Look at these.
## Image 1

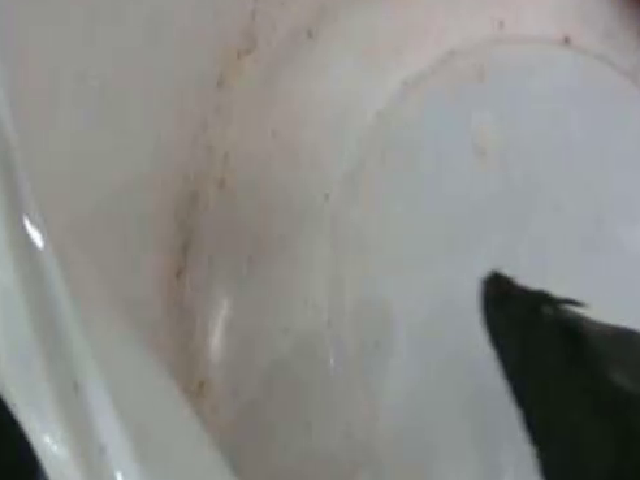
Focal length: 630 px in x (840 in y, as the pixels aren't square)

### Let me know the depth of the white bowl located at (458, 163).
16.9 cm.

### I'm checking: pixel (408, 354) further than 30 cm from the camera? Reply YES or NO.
NO.

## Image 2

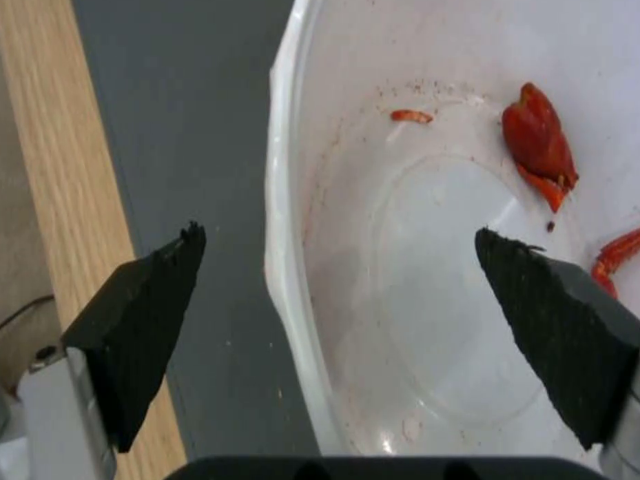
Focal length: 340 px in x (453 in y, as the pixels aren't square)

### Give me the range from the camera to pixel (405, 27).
16.5 cm.

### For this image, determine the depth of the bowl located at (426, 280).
18.3 cm.

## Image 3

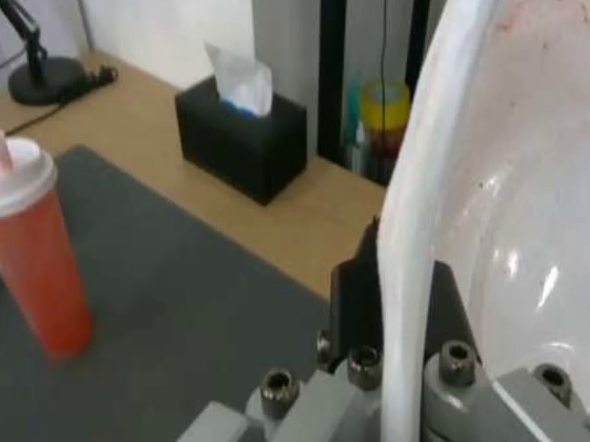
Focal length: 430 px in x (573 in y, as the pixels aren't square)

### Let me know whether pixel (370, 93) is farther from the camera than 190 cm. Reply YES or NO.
NO.

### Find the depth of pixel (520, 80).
16.7 cm.

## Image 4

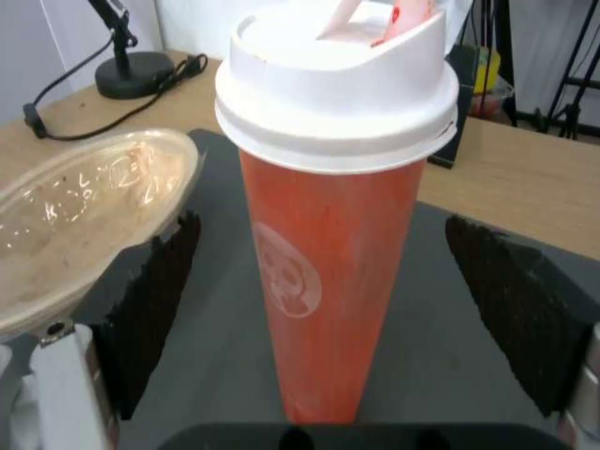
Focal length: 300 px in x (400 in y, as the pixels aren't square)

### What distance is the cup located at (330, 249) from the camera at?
9.8 cm.

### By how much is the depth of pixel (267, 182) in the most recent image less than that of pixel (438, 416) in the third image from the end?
7.7 cm.

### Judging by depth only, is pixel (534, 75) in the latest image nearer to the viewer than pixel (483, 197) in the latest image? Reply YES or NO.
NO.

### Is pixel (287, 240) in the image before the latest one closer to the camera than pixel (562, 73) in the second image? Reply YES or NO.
NO.

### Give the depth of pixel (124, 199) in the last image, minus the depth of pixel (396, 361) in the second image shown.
13.8 cm.

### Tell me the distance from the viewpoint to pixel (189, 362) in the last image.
23.3 cm.

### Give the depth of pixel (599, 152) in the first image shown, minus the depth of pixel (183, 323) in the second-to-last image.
-40.4 cm.

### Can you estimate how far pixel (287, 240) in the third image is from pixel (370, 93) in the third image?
48.9 cm.

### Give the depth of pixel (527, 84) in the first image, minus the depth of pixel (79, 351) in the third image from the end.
11.0 cm.

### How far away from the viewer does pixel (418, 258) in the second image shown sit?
18.4 cm.

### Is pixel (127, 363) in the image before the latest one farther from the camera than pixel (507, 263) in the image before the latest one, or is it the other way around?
Pixel (127, 363) in the image before the latest one.

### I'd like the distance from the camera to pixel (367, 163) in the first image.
16.4 cm.

